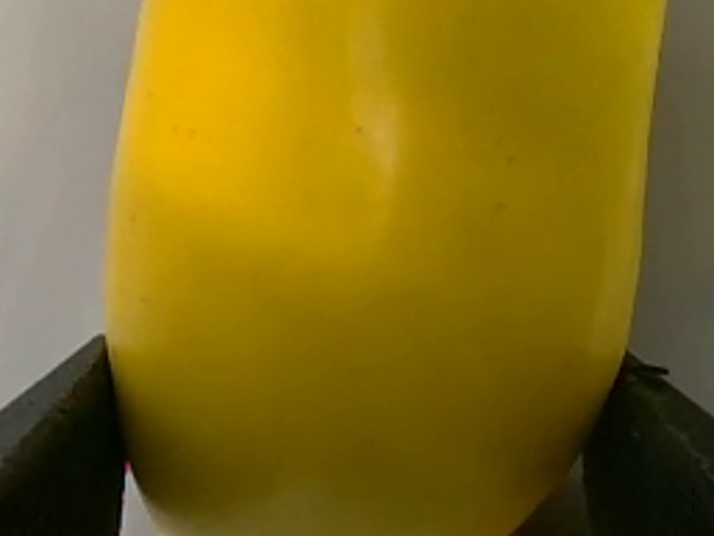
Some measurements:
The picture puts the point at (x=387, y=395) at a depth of 0.112 m.
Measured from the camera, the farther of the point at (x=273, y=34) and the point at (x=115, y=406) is the point at (x=115, y=406).
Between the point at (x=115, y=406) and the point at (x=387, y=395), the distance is 0.036 m.
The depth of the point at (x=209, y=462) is 0.122 m.
